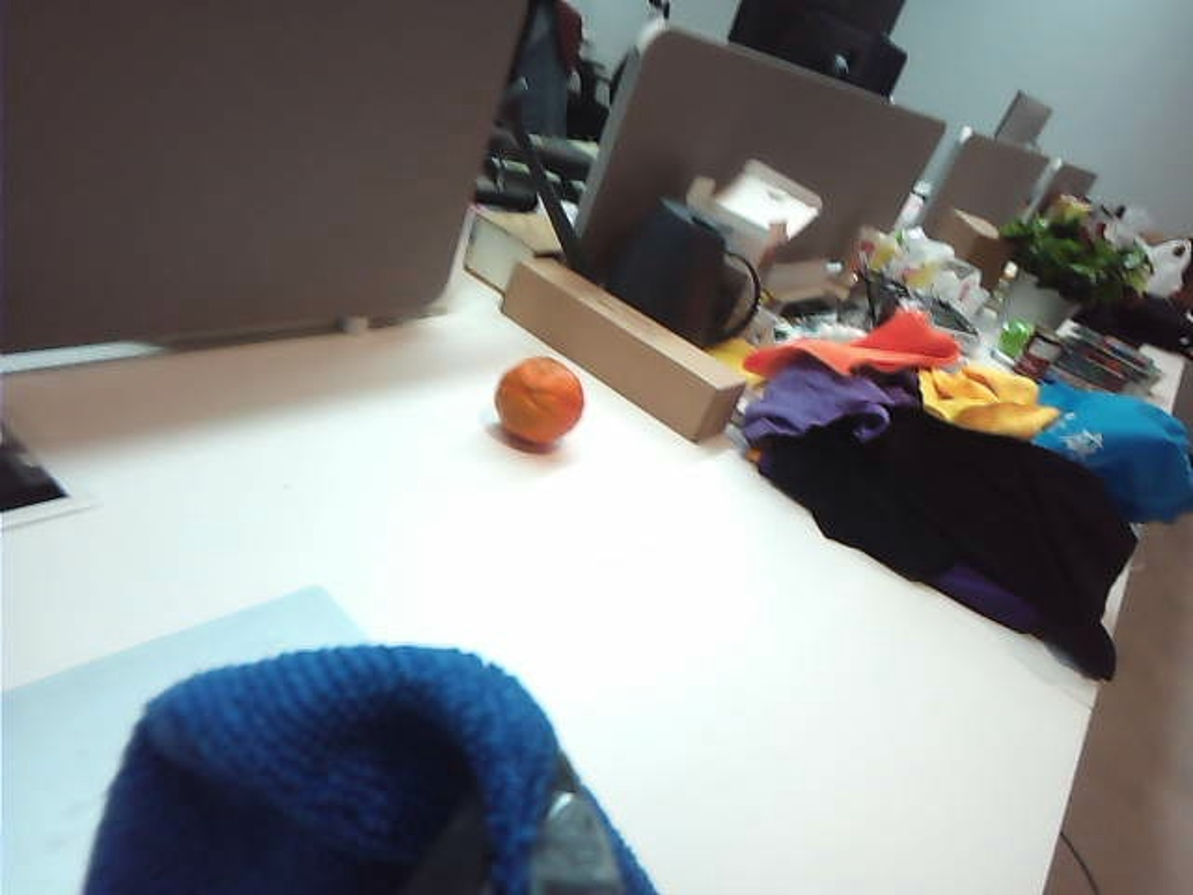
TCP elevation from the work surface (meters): 0.292
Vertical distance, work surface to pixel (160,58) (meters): 0.239
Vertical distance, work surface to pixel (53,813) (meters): 0.025
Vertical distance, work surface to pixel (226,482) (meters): 0.000
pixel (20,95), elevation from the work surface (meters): 0.207
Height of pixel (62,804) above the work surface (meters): 0.024
